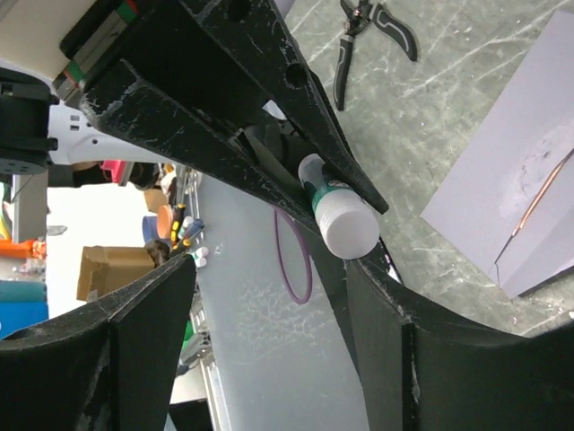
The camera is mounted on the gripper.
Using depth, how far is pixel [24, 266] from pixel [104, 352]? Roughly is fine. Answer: about 337 cm
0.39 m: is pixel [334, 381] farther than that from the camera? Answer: yes
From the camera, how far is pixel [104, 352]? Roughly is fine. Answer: about 7 cm
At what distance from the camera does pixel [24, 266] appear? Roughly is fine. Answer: about 284 cm
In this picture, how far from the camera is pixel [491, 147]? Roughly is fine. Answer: about 37 cm
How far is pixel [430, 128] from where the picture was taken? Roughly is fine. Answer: about 43 cm
